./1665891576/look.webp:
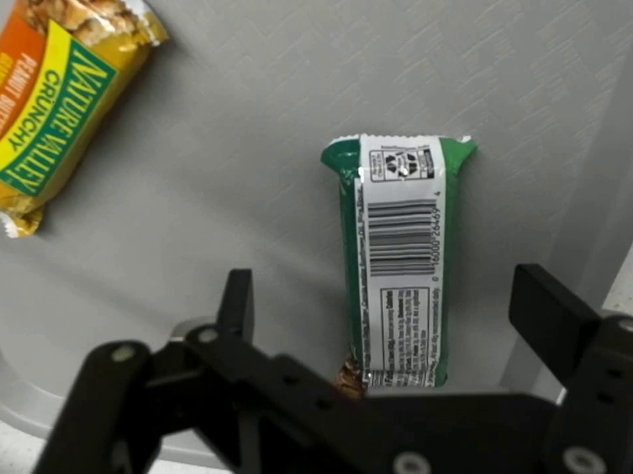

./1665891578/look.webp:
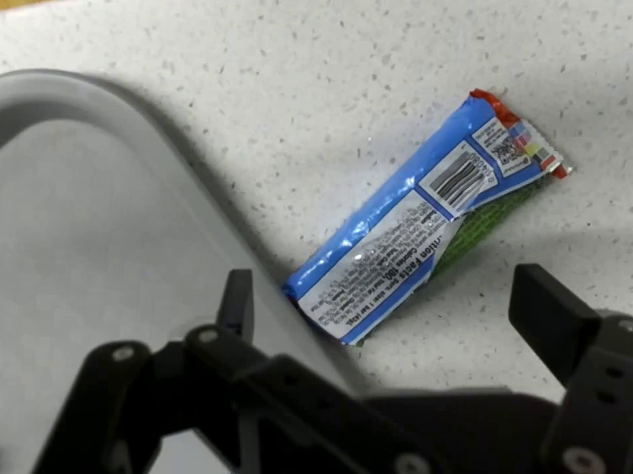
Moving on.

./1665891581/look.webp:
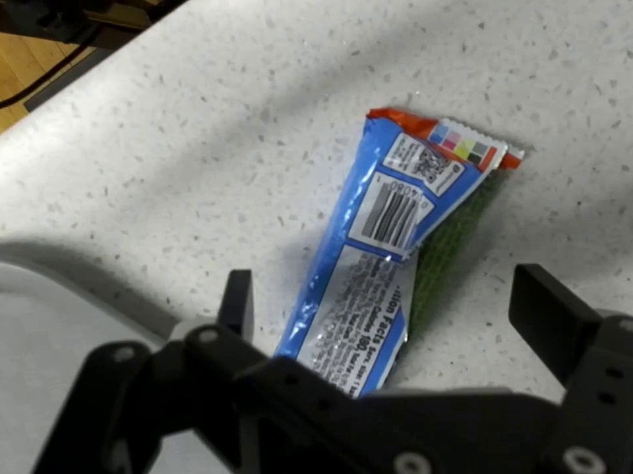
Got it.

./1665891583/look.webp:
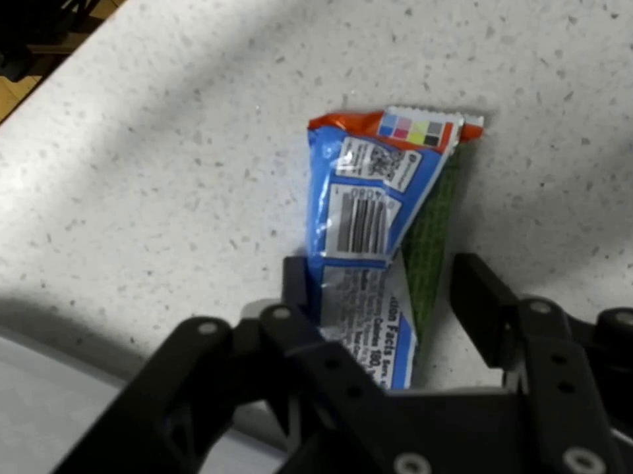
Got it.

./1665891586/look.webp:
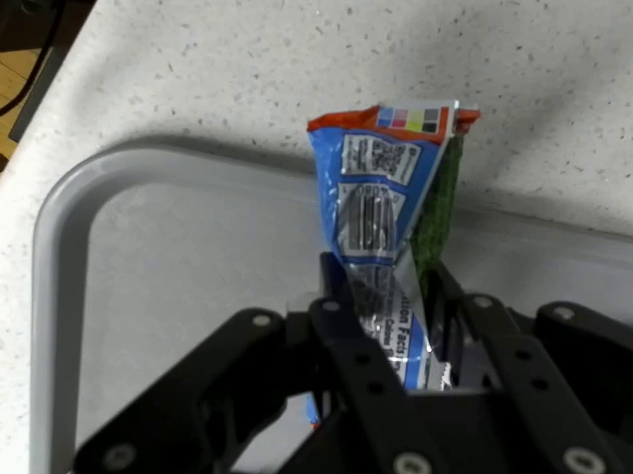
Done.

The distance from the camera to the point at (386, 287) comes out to 15 centimetres.
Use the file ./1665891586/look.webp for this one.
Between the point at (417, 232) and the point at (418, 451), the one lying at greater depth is the point at (417, 232).
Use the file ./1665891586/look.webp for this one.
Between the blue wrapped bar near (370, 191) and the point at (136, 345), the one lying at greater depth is the point at (136, 345).
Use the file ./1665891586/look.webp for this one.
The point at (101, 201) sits 22 centimetres from the camera.
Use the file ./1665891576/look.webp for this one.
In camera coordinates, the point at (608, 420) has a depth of 8 centimetres.
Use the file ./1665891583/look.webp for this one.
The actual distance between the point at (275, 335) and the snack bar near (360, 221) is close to 5 centimetres.
